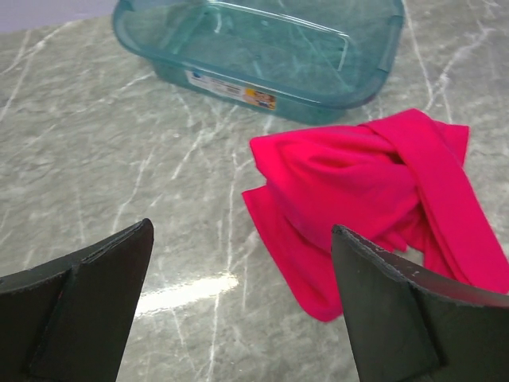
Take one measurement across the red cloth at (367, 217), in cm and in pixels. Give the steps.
Real size ≈ 23.0 cm
Edges: (260, 236), (476, 198)
Size in pixels = sqrt((476 - 260)^2 + (236 - 198)^2) = 219 px
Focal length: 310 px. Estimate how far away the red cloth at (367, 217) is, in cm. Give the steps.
Depth = focal length * real size / size in pixels = 310 * 23.0 / 219 = 32.6 cm
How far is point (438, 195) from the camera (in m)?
0.309
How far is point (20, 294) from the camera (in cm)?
6.7
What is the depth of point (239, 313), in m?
0.339
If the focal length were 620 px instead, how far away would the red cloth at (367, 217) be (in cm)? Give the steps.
Depth = focal length * real size / size in pixels = 620 * 23.0 / 219 = 65.1 cm
